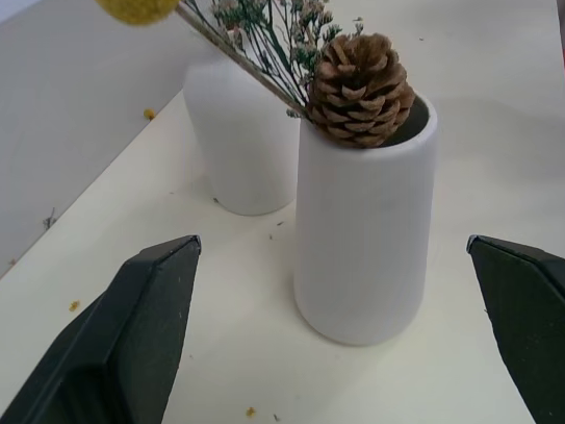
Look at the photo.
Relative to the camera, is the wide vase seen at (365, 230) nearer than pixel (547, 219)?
Yes

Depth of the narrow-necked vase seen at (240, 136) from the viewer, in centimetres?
Close to 26.2cm.

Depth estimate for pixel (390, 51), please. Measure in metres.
Somewhere near 0.133m.

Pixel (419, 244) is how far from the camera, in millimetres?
Estimated at 191mm.

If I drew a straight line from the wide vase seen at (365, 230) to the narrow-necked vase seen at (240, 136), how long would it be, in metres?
Roughly 0.122m in a straight line.

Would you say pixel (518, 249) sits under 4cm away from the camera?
No

